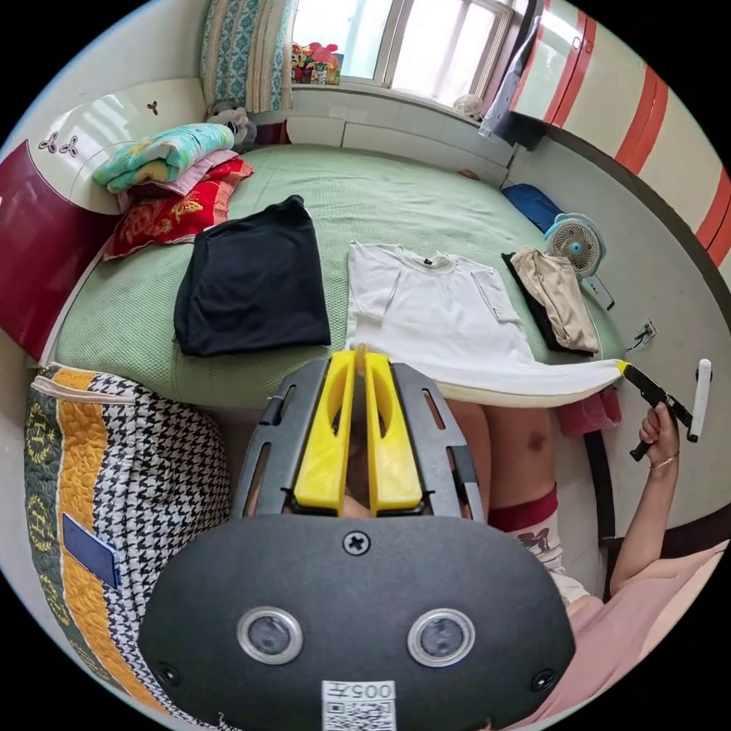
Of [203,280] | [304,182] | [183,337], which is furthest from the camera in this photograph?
[304,182]

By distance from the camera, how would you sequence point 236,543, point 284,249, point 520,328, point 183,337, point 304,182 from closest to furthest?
point 236,543 < point 183,337 < point 284,249 < point 520,328 < point 304,182

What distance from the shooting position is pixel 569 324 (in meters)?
0.519

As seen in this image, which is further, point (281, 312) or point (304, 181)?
point (304, 181)

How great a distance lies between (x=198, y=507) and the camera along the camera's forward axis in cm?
41.8

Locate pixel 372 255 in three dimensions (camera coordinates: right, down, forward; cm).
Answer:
(1.9, -29.9, 59.0)

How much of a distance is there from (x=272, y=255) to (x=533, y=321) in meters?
0.756

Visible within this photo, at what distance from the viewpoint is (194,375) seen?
14.76 inches

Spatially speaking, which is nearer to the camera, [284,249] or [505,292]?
[284,249]

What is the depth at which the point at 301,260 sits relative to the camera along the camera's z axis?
1.553 feet

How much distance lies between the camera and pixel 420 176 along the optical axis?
3.631ft

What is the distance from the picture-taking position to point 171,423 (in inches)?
15.68

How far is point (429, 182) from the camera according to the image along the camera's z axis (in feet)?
3.530

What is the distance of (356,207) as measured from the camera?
0.714 m

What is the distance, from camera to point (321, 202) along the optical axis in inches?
27.94

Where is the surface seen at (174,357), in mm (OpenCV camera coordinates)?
(-375, -16, 365)

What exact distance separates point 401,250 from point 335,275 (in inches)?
9.10

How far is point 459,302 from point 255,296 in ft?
1.623

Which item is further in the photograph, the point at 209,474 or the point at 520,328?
the point at 520,328

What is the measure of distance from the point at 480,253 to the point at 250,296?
76.0 centimetres

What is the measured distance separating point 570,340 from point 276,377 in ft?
2.437

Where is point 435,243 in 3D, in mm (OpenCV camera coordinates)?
(232, -402, 690)

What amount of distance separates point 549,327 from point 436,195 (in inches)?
34.49
